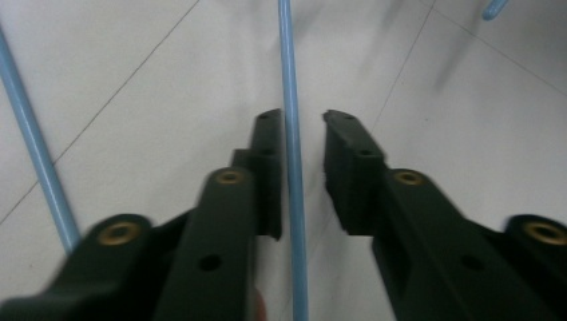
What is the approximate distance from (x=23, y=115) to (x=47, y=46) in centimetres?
2.8

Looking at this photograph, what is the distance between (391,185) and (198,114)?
76 mm

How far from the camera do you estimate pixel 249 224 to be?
60 millimetres

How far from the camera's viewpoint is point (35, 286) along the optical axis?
8.8cm

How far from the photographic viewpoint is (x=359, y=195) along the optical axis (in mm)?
77

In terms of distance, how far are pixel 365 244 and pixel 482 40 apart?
126mm

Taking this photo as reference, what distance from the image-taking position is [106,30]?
0.370ft

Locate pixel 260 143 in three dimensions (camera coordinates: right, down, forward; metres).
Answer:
(-0.007, -0.005, 0.084)

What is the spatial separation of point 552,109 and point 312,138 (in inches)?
5.19

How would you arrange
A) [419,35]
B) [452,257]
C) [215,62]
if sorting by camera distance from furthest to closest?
1. [419,35]
2. [215,62]
3. [452,257]

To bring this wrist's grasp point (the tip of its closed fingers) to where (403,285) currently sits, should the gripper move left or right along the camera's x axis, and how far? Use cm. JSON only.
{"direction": "right", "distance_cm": 2.1}

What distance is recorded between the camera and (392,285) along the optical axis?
0.07m

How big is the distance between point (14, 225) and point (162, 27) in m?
0.09

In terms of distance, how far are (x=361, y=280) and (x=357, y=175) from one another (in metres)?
0.05

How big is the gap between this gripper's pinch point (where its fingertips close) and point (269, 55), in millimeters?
45

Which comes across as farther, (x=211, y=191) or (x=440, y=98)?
(x=440, y=98)

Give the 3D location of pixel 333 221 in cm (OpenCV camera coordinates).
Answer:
(1.9, 2.3, 11.2)

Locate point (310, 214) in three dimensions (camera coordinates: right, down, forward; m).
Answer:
(0.010, 0.020, 0.110)

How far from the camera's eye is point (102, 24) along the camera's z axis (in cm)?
11.3

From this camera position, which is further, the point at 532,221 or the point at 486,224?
the point at 486,224

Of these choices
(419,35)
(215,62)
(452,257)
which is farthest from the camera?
(419,35)

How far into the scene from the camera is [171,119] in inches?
4.29

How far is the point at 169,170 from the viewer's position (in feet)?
0.34

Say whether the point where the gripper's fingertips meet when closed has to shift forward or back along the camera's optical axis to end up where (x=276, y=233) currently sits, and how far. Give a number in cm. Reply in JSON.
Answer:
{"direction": "back", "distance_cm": 2.1}

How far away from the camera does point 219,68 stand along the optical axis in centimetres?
11.8

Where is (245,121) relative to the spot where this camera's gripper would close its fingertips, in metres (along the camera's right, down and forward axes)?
(-0.020, -0.011, 0.007)

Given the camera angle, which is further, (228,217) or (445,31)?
(445,31)
